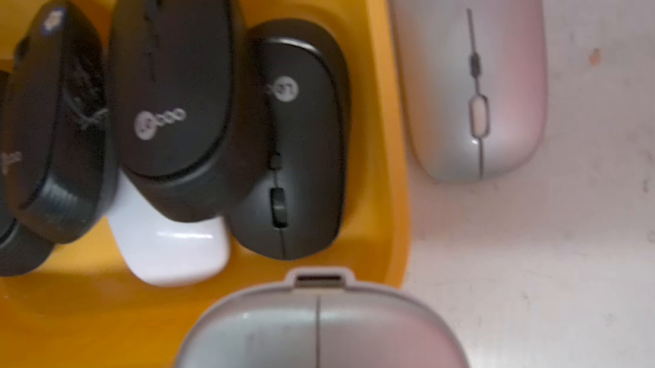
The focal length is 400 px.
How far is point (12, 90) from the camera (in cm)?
16.9
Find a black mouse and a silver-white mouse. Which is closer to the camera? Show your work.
Black mouse: at (189, 107), depth ~ 13.8 cm
Silver-white mouse: at (466, 6), depth ~ 16.1 cm
Depths: 13.8 < 16.1
Closer to the camera: black mouse
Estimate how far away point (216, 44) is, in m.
0.140
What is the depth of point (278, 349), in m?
0.073
